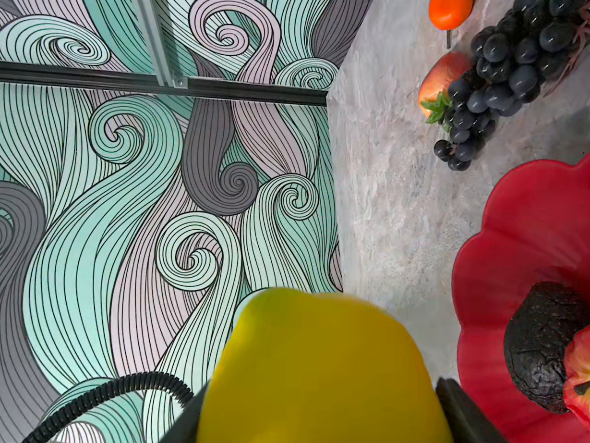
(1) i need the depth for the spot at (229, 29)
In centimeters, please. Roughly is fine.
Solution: 66 centimeters
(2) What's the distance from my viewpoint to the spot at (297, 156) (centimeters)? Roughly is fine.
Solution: 85 centimeters
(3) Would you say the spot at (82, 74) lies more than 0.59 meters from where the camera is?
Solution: Yes
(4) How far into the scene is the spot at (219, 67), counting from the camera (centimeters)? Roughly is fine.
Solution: 77 centimeters
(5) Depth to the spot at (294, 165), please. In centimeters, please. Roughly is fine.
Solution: 84 centimeters
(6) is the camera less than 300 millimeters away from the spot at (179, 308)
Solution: No
